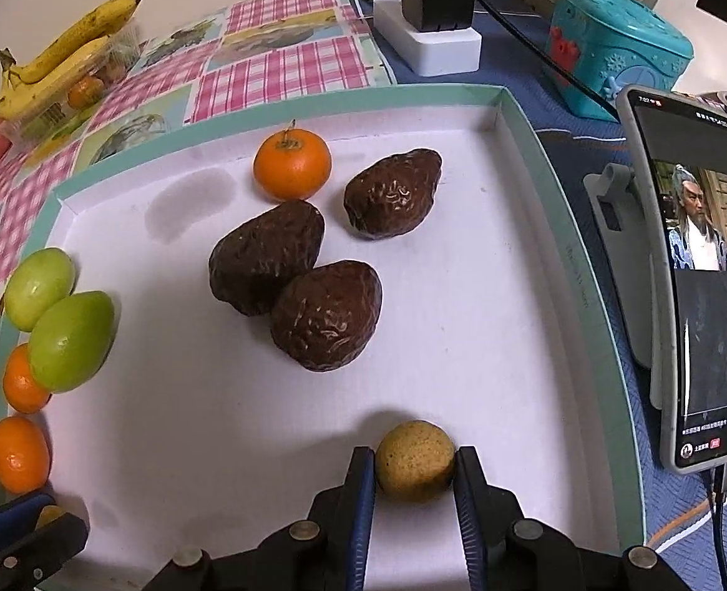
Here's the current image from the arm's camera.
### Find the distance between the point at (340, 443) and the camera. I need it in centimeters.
12.4

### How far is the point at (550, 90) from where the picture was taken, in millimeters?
213

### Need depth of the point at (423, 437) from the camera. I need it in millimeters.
104

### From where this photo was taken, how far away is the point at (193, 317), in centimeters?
15.5

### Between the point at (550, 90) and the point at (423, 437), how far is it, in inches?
9.4

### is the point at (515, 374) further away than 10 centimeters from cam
yes

